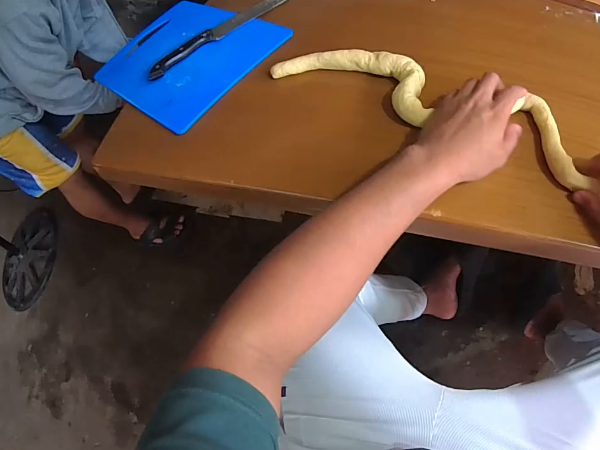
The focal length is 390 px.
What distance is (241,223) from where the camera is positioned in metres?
1.428

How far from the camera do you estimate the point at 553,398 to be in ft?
1.457

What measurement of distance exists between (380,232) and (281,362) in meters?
0.141

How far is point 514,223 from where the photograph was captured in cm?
36.5

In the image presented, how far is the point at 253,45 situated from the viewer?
568mm

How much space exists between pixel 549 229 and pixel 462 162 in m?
0.122

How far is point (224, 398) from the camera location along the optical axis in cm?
24.2

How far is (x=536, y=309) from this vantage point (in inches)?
36.77

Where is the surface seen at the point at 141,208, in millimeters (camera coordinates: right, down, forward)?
(-663, -74, 1522)

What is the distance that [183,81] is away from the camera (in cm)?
56.3

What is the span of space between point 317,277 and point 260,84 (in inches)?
12.94

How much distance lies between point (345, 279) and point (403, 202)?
0.291 ft

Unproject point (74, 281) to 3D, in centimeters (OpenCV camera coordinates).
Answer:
(-100.0, 20.8, 148.4)

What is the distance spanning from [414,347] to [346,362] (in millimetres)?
615

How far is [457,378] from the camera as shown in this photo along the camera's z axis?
40.06 inches

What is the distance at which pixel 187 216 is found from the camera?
1.473m

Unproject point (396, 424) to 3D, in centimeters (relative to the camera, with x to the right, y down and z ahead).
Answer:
(11.8, 27.5, 47.9)
